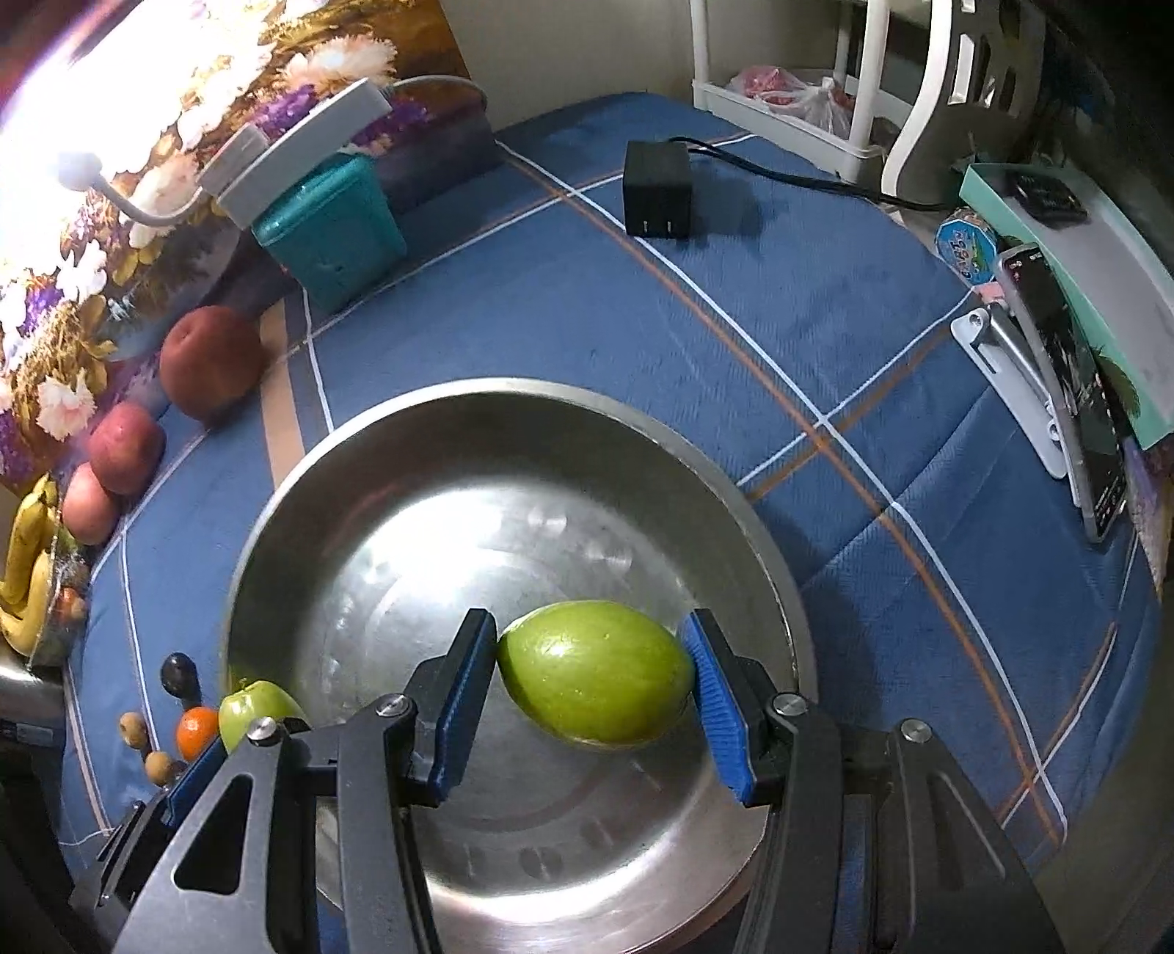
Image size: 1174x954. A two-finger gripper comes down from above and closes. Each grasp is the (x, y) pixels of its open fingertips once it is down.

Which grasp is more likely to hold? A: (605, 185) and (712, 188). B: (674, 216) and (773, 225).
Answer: A

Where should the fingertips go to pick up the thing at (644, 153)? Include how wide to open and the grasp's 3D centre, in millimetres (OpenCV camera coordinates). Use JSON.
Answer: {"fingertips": [[610, 198], [707, 200]], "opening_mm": 60, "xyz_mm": [46, -188, 229]}

